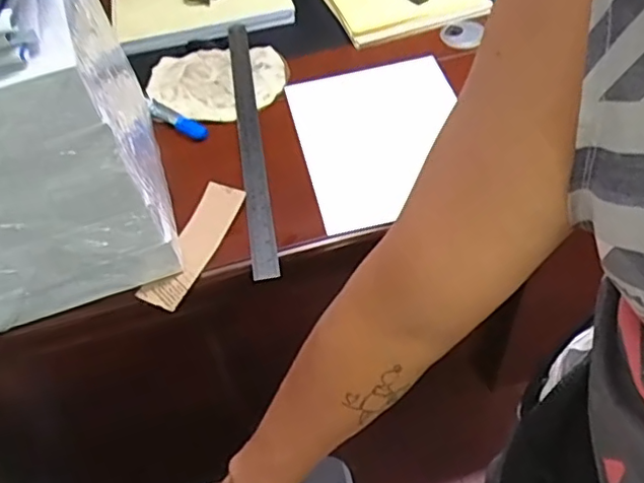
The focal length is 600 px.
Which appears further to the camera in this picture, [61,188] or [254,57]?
[254,57]

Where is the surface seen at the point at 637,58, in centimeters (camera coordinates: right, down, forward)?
(9.6, -5.6, 18.4)

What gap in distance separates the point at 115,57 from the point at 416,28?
44.6 cm

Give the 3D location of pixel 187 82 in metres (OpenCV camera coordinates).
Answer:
(-0.185, -0.218, 0.826)

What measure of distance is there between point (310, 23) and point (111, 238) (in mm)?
702

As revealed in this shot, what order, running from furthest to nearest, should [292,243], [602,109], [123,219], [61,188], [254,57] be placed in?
1. [254,57]
2. [292,243]
3. [123,219]
4. [61,188]
5. [602,109]

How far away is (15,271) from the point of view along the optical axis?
565 millimetres

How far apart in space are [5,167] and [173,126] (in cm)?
35.6

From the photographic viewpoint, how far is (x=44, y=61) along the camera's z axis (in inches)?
18.07

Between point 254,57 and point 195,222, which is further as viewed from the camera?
point 254,57

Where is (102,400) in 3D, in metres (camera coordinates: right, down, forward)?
(-0.378, 0.273, 1.036)

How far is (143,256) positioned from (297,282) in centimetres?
16.9

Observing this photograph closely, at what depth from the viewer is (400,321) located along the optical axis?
34.0 centimetres

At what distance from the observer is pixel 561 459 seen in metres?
0.39

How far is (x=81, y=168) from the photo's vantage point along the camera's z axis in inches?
19.90

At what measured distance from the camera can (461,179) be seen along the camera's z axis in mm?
273

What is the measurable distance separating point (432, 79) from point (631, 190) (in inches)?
26.64

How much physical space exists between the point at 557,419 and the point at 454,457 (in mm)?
833

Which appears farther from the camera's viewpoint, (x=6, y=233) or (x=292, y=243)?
(x=292, y=243)

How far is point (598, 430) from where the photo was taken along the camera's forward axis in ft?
1.13

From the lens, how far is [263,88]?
2.701ft

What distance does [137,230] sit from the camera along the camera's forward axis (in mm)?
580

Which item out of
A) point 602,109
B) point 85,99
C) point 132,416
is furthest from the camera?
point 132,416
